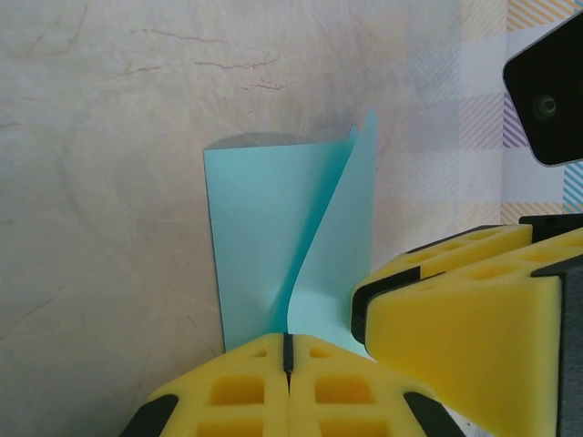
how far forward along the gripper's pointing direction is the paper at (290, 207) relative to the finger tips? 26 mm
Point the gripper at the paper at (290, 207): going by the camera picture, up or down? Up
